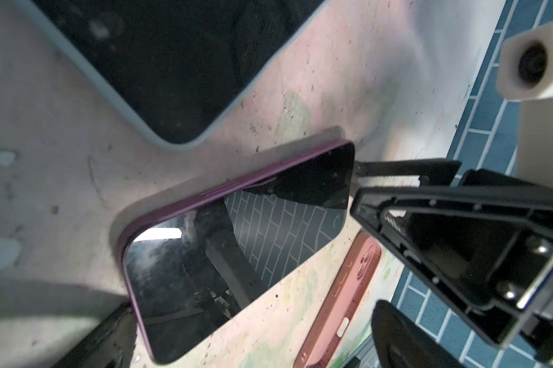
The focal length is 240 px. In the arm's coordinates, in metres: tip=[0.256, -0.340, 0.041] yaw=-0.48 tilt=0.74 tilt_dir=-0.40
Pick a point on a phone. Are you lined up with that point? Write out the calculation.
Phone: pixel (233, 254)
Spot straight below the gripper: (211, 273)
Gap right in the image ~ 0.013 m
Gap up in the image ~ 0.003 m
Image right, in the arm's axes = (cos(yaw), sin(yaw)) = (cos(-0.48), sin(-0.48)) = (0.887, -0.462)
Image up, in the arm's axes = (-sin(yaw), cos(yaw)) = (0.462, 0.887)
Move = gap right * image right + gap up * image up = 0.013 * (0.887, -0.462) + 0.003 * (0.462, 0.887) = (0.013, -0.003) m
Goal = tip + move = (0.256, -0.340) + (0.013, -0.003) = (0.269, -0.343) m
Length of the move = sqrt(0.013**2 + (-0.003)**2) = 0.013 m
Lined up (within 0.02 m)? 0.013 < 0.02, so yes
